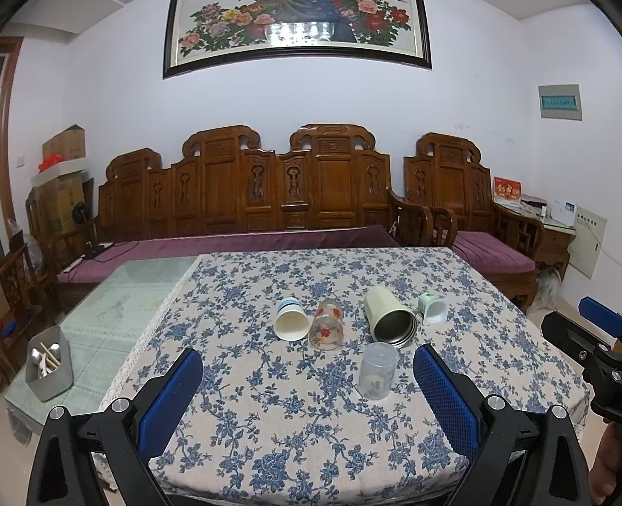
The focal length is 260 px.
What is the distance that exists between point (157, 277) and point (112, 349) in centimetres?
36.5

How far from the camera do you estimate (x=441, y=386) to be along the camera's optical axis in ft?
0.26

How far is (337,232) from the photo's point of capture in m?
1.50

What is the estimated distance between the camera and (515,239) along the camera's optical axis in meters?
1.29

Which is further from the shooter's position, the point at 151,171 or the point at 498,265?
the point at 151,171

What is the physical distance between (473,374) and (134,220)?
2.01 m

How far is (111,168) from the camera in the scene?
58.13 inches

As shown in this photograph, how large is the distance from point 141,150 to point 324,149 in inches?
50.04

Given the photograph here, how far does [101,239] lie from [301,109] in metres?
1.74

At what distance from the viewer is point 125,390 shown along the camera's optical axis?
346mm

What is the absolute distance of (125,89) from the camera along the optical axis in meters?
1.31

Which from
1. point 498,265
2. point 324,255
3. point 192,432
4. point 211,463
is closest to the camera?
point 211,463

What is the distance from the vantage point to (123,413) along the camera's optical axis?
0.06 m

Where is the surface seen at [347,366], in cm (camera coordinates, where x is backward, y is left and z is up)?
(-44.2, -6.8, -20.4)

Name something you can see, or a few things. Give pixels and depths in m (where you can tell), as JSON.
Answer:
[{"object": "flowered glass", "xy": [327, 330]}, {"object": "blue floral cloth", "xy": [309, 411], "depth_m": 0.348}, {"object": "carved wooden bench", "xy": [267, 198], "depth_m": 1.568}, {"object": "cream steel tumbler", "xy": [389, 317]}, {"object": "clear plastic cup", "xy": [376, 369]}, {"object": "white paper cup", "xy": [291, 320], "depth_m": 0.503}]

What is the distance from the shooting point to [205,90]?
138.7 centimetres

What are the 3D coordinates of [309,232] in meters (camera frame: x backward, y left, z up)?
(-1.522, 0.009, 0.121)
